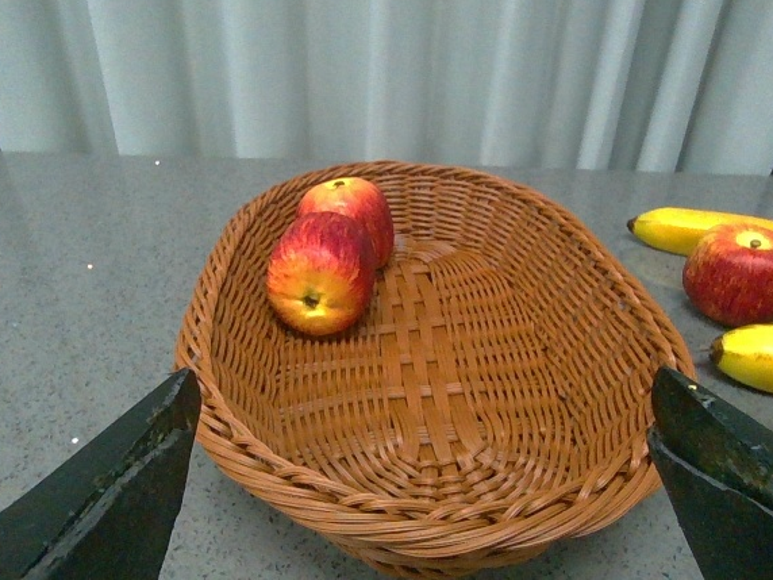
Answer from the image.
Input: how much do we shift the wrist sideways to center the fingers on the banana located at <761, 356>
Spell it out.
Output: Two hundred nineteen millimetres right
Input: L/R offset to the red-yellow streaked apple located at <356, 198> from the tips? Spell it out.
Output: Seventeen millimetres left
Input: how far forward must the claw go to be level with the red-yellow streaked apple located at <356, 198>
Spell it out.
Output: Two hundred sixty-six millimetres
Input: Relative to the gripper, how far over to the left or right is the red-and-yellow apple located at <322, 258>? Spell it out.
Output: Thirty-five millimetres left
